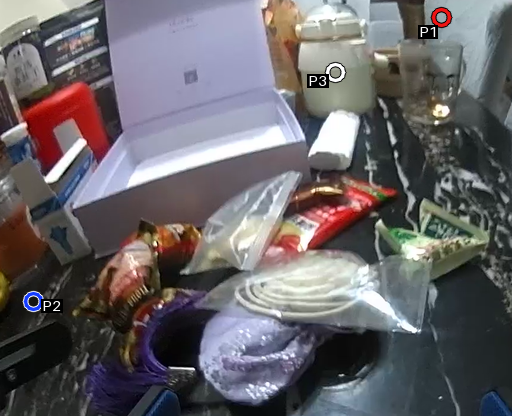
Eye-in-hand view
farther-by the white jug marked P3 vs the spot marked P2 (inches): 5
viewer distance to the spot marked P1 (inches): 30
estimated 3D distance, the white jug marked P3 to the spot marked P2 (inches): 17
